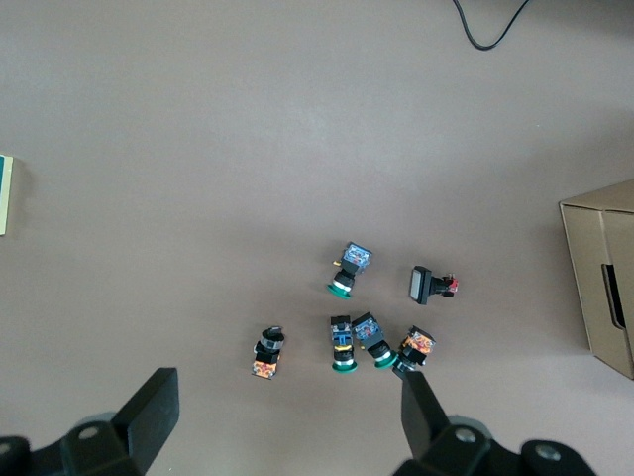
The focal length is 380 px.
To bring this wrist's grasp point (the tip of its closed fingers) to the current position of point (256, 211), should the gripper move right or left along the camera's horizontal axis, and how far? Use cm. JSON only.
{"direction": "left", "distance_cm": 8.2}

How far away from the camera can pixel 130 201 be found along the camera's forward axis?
57.0 cm

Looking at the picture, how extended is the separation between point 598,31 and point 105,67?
68.6 cm

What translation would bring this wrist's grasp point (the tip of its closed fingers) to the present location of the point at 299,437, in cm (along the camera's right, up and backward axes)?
(-2.1, -26.1, -45.4)

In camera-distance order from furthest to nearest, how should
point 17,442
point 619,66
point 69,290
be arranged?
1. point 69,290
2. point 619,66
3. point 17,442

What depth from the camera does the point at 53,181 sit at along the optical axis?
0.569m

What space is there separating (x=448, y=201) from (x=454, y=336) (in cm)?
20.6

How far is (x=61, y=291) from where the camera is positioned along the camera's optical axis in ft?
1.948

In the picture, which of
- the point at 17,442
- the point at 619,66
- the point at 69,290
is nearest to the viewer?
the point at 17,442

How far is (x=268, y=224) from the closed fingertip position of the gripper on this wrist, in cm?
41.8

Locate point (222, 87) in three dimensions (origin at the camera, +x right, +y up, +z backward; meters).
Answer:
(-0.138, 0.215, -0.542)

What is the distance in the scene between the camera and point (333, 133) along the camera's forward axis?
0.546 meters

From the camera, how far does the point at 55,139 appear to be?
56.0 centimetres

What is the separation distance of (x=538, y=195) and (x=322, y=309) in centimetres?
35.7

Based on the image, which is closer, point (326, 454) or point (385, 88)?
point (385, 88)

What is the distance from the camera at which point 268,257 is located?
575 millimetres

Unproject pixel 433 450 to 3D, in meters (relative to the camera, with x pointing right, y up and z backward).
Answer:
(0.030, -0.056, -0.101)

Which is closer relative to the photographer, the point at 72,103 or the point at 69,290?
the point at 72,103

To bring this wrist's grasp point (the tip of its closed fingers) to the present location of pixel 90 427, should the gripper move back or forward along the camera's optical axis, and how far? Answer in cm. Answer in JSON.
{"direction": "back", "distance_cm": 5.6}

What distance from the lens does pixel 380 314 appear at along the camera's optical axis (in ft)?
1.913

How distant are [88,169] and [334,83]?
382 mm

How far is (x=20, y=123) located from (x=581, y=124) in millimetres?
809

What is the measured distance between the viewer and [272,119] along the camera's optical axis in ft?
1.791

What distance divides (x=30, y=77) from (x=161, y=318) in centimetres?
39.9

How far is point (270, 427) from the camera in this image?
0.616 metres

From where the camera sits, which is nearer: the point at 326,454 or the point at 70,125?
the point at 70,125

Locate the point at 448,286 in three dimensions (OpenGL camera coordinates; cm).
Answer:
(18.6, -6.7, -55.3)
